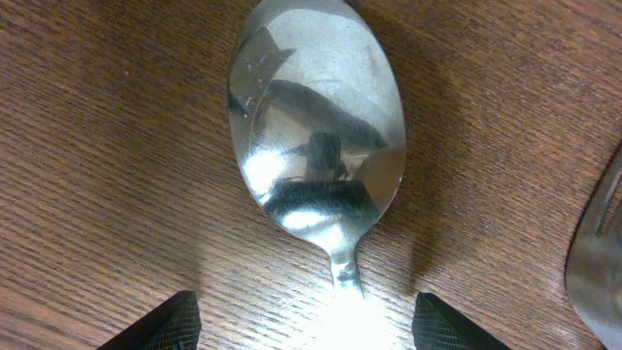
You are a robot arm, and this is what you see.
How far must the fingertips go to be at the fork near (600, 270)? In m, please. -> 0.094 m
